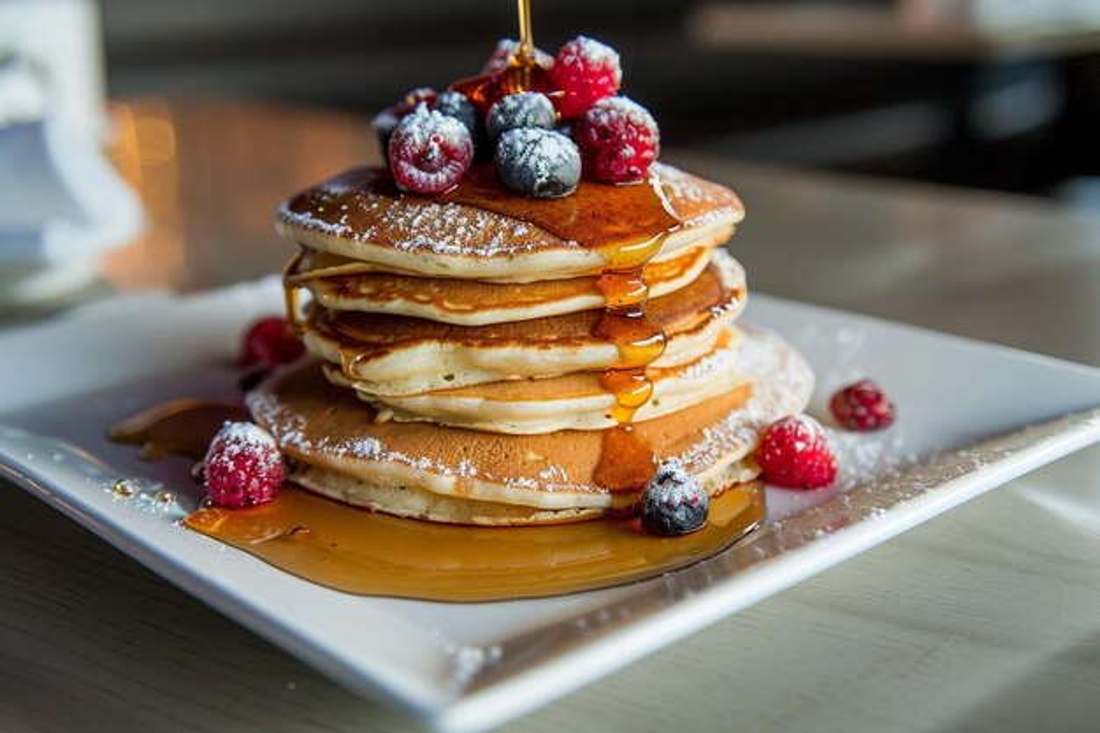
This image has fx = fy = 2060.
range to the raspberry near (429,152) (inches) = 18
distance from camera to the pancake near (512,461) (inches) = 18
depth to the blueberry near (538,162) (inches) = 17
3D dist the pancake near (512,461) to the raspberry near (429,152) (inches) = 3
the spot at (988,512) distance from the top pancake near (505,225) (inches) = 5
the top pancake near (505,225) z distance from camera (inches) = 17
